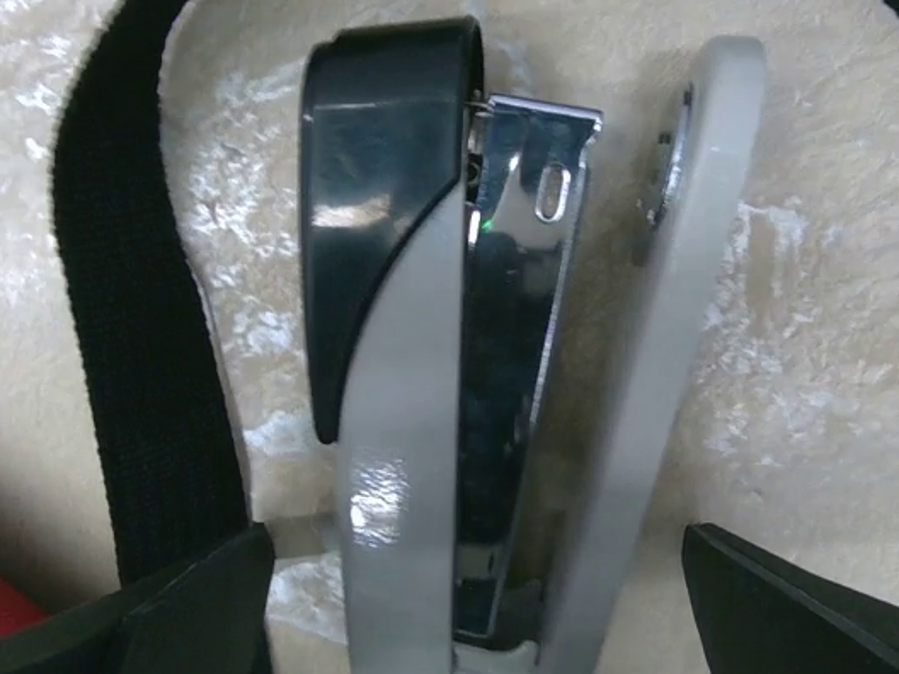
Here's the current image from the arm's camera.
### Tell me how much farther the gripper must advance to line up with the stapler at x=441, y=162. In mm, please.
6 mm

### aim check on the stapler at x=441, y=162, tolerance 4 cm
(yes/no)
No

